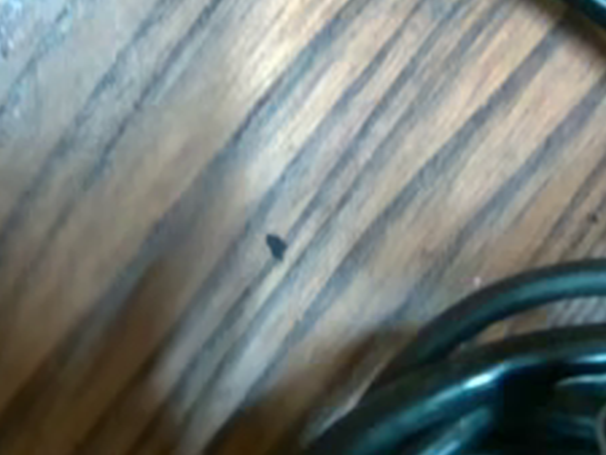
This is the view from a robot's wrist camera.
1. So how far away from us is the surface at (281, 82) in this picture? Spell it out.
eleven centimetres
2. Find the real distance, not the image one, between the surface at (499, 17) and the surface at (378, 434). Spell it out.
six centimetres
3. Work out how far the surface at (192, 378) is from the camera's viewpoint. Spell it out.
eleven centimetres
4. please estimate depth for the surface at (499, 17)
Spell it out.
twelve centimetres
